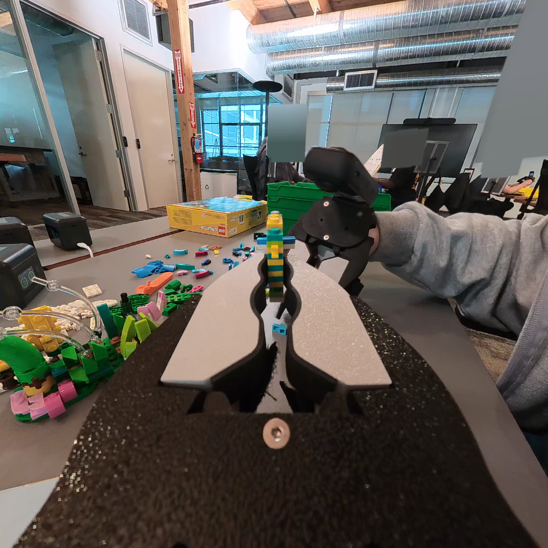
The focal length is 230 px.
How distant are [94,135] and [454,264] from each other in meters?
5.290

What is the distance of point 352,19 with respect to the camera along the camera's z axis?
3.445 m

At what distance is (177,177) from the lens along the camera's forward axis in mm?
4944

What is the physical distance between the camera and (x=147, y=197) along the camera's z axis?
4.415 m

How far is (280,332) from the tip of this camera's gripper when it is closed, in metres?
0.134

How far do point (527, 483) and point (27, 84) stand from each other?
4.623m

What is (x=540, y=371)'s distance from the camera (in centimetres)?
20.6

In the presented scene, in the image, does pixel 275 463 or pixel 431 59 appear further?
pixel 431 59

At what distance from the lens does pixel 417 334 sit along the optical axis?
0.869 feet

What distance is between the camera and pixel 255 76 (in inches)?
176.89

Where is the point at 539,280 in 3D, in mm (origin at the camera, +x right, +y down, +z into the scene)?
(298, 8, 258)

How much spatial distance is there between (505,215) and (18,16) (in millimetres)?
7496

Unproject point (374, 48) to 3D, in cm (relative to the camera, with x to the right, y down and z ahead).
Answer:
(175.7, -392.8, 400.3)

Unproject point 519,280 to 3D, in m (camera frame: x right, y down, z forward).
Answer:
(0.291, 0.008, 0.273)

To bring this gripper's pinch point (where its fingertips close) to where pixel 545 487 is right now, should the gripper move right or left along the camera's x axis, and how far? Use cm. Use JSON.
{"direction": "right", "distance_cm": 16.3}

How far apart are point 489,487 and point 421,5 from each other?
17.168 feet

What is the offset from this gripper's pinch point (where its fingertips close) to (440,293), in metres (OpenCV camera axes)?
(0.232, 0.037, 0.178)

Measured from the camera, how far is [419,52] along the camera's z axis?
12.719 ft

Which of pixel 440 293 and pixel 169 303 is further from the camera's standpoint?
pixel 440 293

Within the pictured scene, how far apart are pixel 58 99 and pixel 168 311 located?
5.463 m

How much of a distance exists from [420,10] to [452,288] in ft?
16.256

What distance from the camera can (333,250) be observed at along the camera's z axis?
24.9 cm

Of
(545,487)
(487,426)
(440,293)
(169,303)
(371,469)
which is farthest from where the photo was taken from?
(440,293)

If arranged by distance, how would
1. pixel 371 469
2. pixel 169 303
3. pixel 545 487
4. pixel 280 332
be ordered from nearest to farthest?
pixel 371 469
pixel 545 487
pixel 280 332
pixel 169 303

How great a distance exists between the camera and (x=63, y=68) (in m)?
3.529

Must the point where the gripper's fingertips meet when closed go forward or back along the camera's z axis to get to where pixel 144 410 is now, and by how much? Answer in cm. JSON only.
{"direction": "back", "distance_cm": 8.7}

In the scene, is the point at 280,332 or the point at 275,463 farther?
the point at 280,332
